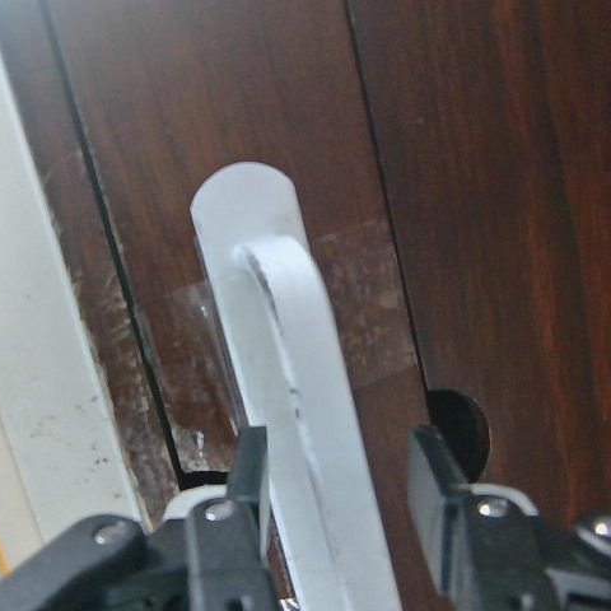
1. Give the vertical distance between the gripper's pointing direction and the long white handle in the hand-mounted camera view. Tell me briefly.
A correction of 1.8 in up.
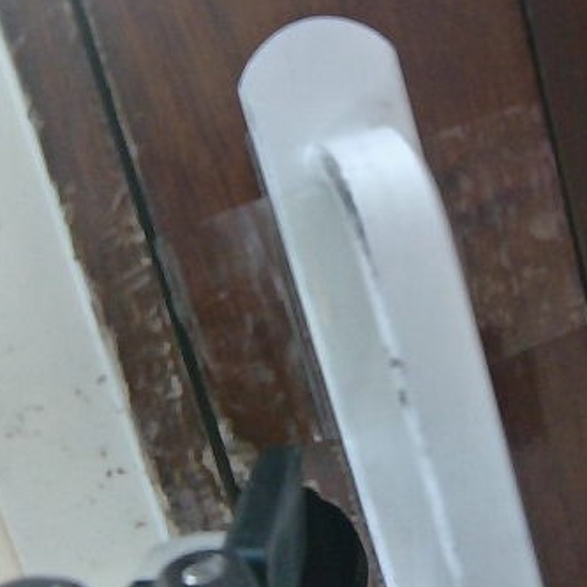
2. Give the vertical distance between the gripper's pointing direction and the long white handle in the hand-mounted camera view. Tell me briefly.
A correction of 2.2 in up.
